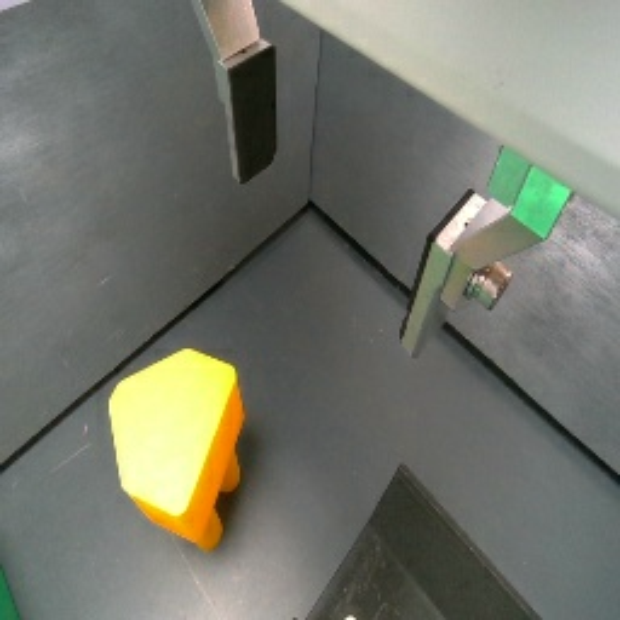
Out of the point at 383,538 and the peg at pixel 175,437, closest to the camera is the peg at pixel 175,437.
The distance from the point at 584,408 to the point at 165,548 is 316 mm.
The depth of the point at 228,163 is 359 mm.
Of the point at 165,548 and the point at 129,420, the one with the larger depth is the point at 165,548.
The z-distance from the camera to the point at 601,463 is 288 mm.
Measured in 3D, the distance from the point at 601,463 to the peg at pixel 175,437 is 311 mm.
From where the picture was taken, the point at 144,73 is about 315 mm away.
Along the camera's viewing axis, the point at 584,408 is 284 mm out.
